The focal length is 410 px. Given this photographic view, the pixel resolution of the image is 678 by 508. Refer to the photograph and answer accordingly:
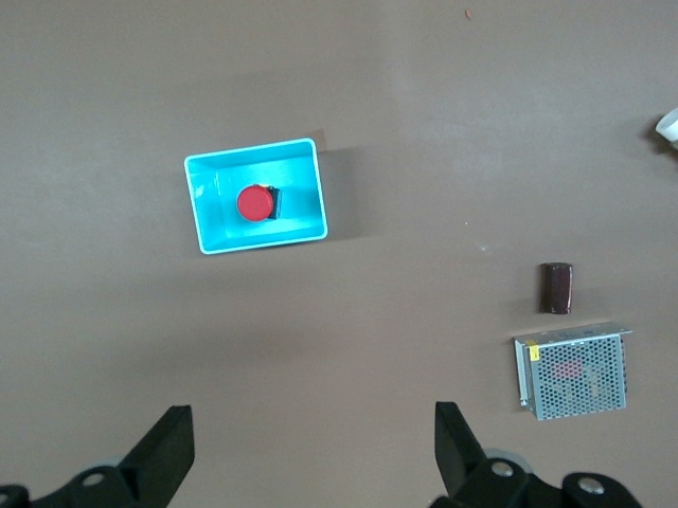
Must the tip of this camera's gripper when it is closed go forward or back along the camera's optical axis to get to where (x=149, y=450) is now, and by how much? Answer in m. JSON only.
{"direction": "back", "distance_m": 0.046}

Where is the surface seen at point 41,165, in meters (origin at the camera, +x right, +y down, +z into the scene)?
(-0.382, -0.118, 0.517)

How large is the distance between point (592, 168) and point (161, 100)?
21.07 inches

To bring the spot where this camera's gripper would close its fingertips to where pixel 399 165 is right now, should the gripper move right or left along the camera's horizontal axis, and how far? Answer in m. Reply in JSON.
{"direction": "right", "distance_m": 0.081}

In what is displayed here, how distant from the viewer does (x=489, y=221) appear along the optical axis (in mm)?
511

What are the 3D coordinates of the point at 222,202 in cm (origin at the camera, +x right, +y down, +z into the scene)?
(-15.0, -7.1, 51.7)

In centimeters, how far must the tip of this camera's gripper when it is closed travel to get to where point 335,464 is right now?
45.7

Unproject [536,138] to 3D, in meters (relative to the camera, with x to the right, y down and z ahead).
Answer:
(0.236, -0.146, 0.495)

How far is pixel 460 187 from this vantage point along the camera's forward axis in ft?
1.660

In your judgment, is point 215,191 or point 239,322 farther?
point 239,322

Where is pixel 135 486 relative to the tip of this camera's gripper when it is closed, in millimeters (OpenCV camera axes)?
(-46, 0, -53)

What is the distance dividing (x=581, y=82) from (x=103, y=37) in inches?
22.70

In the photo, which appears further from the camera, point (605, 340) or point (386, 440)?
point (386, 440)

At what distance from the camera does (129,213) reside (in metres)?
0.522

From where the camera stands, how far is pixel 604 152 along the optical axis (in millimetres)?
495

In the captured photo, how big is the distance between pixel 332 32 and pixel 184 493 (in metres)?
0.646

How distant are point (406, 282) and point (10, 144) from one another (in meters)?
0.531

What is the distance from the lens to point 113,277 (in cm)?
53.5

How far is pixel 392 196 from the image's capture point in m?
0.510

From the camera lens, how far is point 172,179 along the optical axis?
1.689 feet

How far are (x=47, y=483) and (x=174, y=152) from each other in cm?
50.4

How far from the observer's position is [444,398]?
54.6 cm

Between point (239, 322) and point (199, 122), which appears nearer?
point (199, 122)

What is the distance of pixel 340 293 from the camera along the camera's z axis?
20.84 inches

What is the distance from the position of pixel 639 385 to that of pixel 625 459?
0.349 ft
